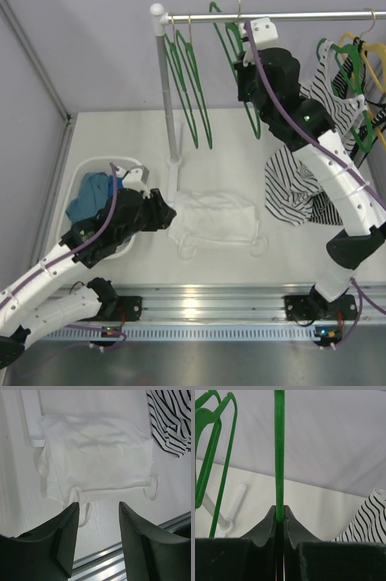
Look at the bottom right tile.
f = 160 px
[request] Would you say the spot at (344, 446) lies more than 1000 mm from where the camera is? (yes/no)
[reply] No
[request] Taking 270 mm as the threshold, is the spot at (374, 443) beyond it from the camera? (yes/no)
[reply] Yes
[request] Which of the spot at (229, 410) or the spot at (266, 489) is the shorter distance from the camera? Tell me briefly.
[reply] The nearer one is the spot at (229, 410).
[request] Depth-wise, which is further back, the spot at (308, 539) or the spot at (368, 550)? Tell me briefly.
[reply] It's the spot at (308, 539).
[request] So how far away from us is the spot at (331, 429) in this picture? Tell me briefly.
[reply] Close to 467 mm.
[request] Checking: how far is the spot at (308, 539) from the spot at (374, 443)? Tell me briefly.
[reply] 498 mm
